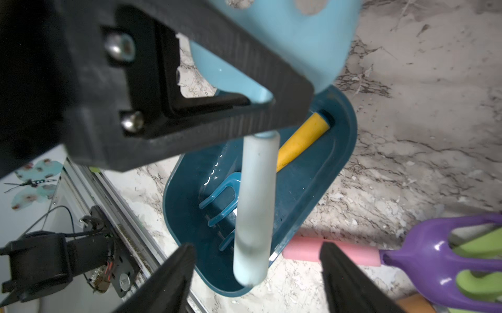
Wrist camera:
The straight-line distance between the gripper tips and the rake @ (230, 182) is 7in.
